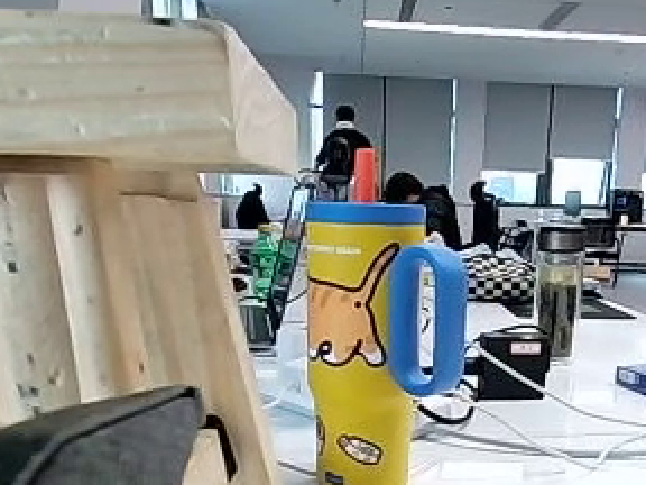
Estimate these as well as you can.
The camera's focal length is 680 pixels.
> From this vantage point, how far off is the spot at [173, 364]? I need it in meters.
roughly 0.257 m
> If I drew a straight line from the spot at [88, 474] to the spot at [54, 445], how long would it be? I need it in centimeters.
roughly 0.5 cm
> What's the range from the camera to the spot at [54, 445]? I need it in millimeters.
roughly 70 mm
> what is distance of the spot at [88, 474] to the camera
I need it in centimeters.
roughly 7.3 cm
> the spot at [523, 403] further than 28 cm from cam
yes
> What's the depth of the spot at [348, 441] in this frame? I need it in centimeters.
roughly 46.4 cm
